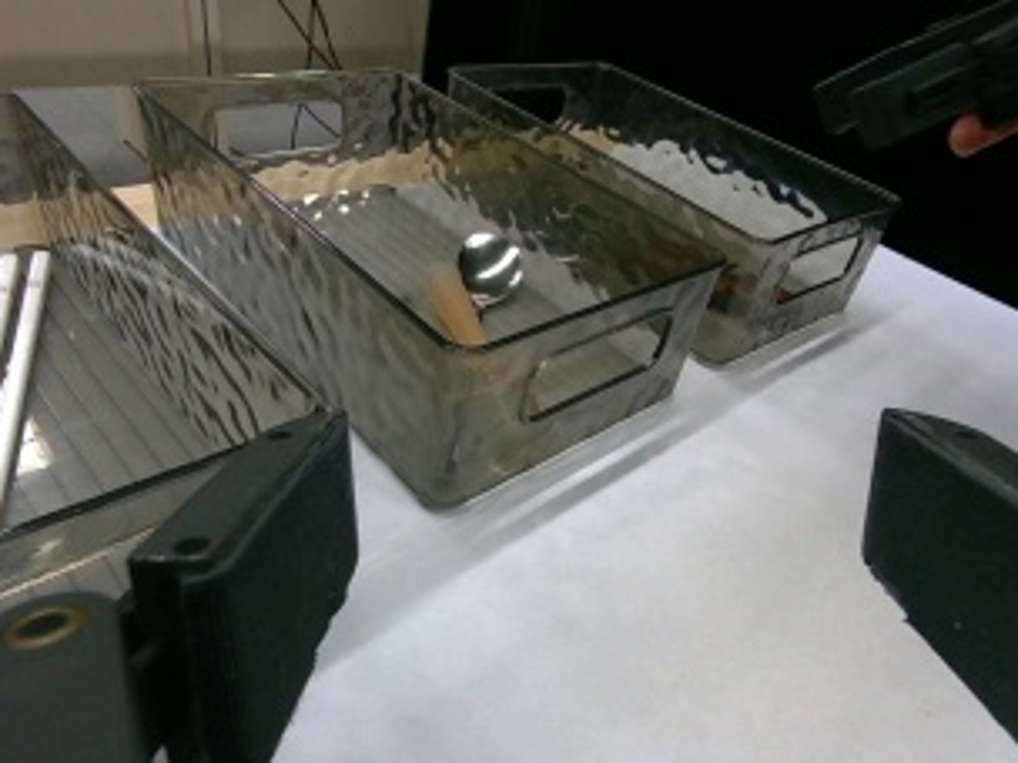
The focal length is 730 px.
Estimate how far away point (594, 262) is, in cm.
37.4
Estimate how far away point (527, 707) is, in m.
0.219
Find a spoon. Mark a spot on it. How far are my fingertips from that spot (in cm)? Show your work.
Where the fingertips would meet: at (616, 450), depth ≈ 11.4 cm
Spoon: at (490, 259), depth ≈ 37.6 cm
Forward = object depth - fingertip depth = 37.6 - 11.4 = 26.2 cm
Right of the fingertips ≈ -4.3 cm
Down from the fingertips ≈ -8.1 cm
Distance = √(forward² + right² + down²) = √(26.2² + (-4.3)² + (-8.1)²) = 27.8 cm
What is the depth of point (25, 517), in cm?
23.4
